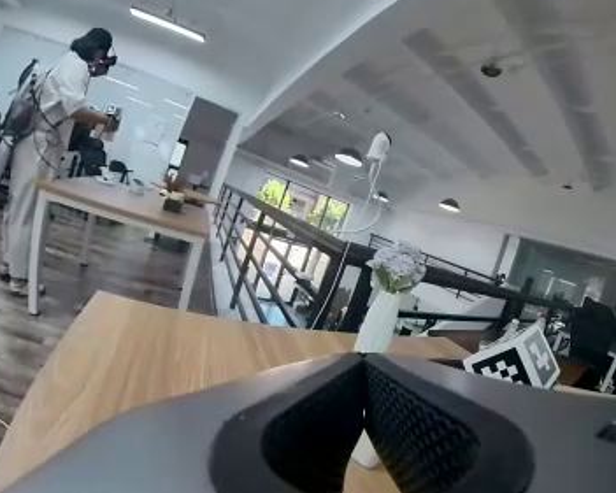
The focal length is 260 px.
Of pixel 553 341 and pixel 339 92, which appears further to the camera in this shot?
pixel 339 92

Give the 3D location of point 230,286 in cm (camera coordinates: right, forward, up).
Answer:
(-72.5, 250.8, -37.9)

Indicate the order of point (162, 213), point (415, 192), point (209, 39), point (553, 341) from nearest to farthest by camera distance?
point (162, 213), point (553, 341), point (209, 39), point (415, 192)

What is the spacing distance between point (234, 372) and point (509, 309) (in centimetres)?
187.7

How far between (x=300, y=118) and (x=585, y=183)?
635.0 centimetres

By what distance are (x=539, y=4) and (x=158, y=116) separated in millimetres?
5356

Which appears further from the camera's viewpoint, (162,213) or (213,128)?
(213,128)

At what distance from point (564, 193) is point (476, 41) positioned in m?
3.668

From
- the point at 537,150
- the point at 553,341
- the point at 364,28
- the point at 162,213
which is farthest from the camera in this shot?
the point at 537,150

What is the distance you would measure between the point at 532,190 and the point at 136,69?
770.4 cm

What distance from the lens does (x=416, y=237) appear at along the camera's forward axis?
583.9 cm

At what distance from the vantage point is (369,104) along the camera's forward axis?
173.27 inches

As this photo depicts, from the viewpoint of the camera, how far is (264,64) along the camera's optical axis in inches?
171.96

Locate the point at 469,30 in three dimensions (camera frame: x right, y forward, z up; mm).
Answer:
(1672, 2005, 2393)

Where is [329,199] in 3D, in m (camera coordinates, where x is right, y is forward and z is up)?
(0.457, 5.913, 1.070)

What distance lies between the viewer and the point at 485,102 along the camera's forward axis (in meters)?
2.999

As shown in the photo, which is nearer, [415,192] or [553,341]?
[553,341]

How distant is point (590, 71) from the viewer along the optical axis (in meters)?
1.453

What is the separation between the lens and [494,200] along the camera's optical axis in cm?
463.5

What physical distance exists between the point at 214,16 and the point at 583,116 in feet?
19.312

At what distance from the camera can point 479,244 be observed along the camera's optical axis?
470.6cm

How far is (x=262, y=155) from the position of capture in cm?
593.4

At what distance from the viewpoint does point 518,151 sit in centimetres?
367.8
